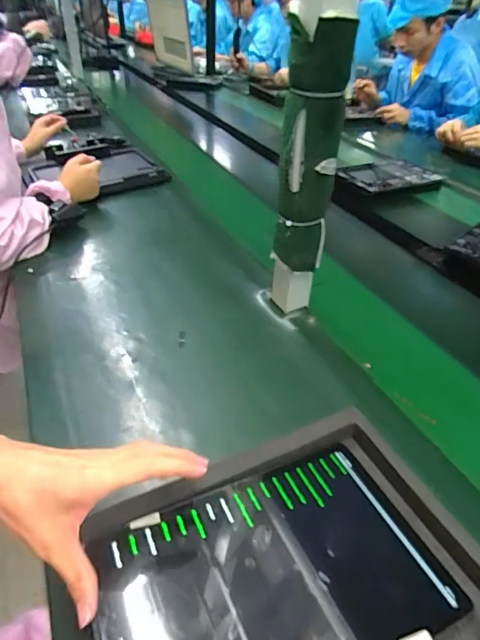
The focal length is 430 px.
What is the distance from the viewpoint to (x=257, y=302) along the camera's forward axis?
0.65 metres

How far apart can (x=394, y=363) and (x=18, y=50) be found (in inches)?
61.77

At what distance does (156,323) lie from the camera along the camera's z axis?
622mm

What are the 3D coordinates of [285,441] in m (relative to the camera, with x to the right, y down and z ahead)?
(0.044, 0.118, 0.416)

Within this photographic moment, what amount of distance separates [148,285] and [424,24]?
1.47 meters

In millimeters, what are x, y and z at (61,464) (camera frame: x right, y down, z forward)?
(-123, 100, 297)

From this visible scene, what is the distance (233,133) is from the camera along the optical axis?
4.549 ft

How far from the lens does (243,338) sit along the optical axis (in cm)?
59.5

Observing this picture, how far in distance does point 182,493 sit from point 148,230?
1.916 ft

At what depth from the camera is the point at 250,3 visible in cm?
219.1

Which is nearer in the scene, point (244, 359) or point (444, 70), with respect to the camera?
point (244, 359)

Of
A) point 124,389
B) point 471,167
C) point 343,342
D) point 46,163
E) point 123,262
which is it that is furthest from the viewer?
point 471,167

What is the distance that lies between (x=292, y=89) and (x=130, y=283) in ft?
1.29

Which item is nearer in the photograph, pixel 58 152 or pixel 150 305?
pixel 150 305

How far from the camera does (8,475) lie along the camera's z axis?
0.29 metres

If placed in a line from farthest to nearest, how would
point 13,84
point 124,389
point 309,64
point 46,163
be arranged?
point 13,84 → point 46,163 → point 124,389 → point 309,64

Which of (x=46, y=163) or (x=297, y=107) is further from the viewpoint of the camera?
(x=46, y=163)

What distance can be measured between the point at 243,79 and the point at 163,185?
1.35 metres

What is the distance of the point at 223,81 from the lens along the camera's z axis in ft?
6.98

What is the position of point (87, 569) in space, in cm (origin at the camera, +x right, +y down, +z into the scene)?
(-10.0, 16.4, 28.3)

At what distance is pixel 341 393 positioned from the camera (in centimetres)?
52.2

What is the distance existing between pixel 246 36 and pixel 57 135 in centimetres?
176.2

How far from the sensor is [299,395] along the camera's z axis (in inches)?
20.62
